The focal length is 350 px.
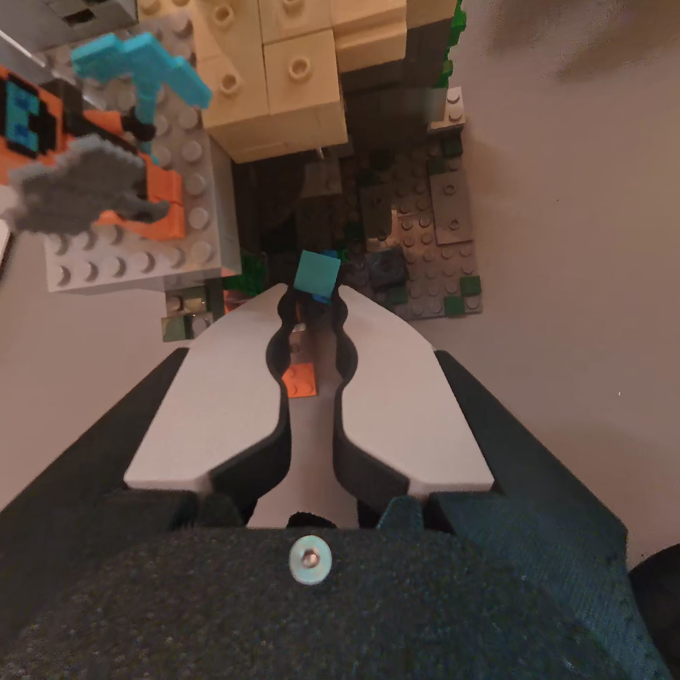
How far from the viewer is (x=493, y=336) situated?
16.9cm

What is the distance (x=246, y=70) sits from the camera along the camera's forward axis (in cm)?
7.5

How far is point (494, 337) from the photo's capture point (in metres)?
0.169

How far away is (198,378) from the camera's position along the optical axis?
0.272ft

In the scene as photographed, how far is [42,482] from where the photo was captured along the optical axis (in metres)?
0.060

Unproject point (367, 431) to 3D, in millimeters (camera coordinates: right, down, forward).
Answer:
(5, 18, 74)

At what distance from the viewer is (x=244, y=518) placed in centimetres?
18.1

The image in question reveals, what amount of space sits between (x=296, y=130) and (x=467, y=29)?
144 millimetres

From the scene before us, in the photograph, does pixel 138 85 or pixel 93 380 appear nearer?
pixel 138 85

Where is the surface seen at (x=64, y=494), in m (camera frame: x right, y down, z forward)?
(-0.047, 0.026, 0.059)

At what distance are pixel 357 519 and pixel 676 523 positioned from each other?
13.3 cm

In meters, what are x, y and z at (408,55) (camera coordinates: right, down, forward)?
(0.021, -0.088, 0.105)

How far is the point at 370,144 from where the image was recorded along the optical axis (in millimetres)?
154

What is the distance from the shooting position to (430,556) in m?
0.053

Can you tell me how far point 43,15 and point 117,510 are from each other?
0.111 m

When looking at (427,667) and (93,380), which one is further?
(93,380)

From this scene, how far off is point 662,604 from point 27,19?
0.279 metres

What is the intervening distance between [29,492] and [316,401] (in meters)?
0.127

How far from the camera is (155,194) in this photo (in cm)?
7.2
